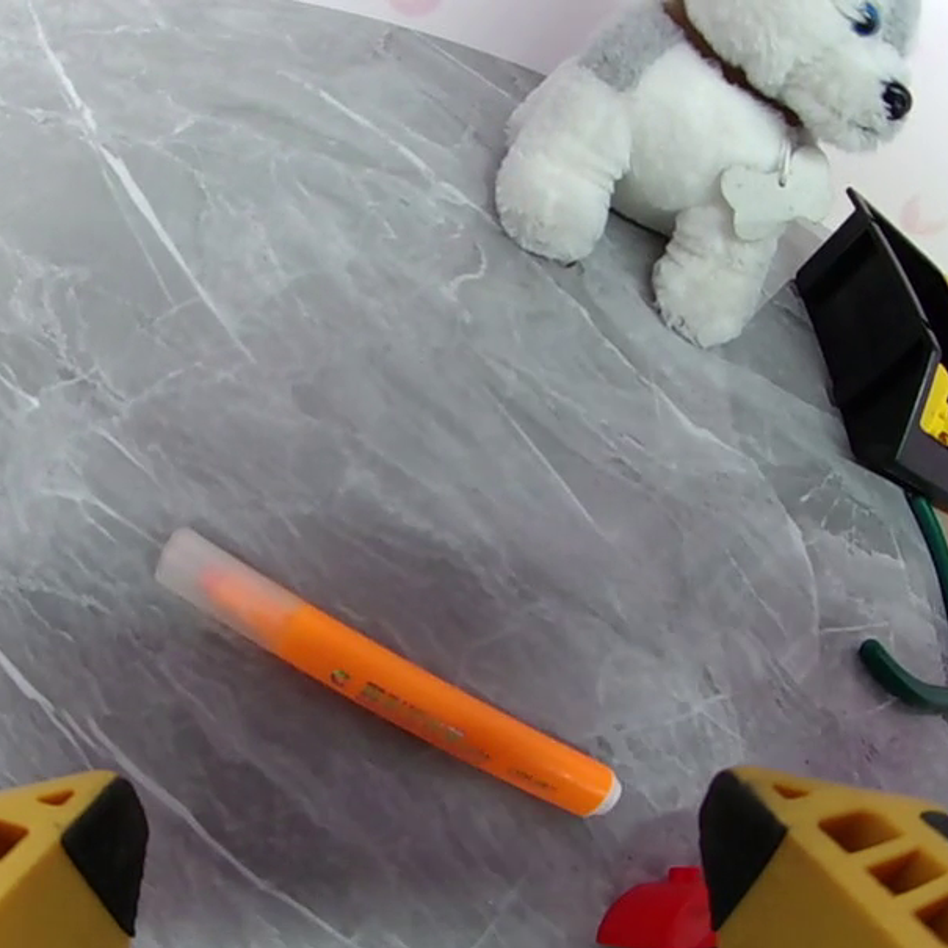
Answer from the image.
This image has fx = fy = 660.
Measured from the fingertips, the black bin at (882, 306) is 34.7 cm away.
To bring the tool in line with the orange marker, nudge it left.
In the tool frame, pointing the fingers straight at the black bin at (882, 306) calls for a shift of 24.9 cm to the right and 4.5 cm up.
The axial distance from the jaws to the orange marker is 5.7 cm.
